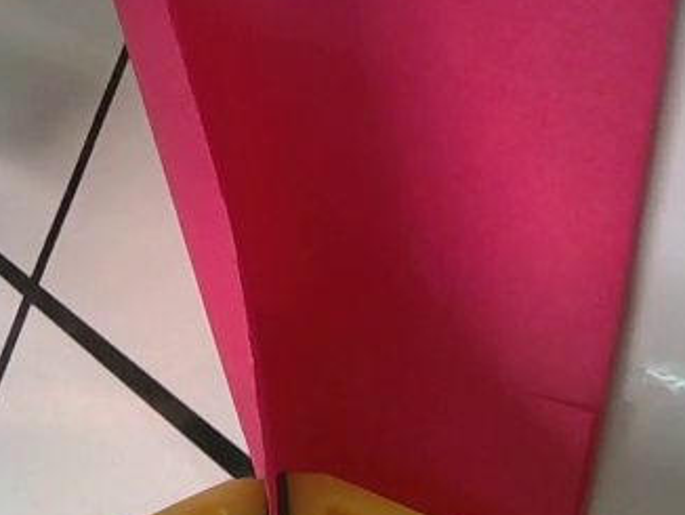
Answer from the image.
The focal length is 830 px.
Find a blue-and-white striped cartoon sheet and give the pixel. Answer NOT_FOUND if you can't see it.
NOT_FOUND
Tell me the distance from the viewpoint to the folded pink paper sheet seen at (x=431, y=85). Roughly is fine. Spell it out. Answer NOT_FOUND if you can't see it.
Eleven centimetres
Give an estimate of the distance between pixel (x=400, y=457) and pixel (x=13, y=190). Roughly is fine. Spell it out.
Twelve centimetres
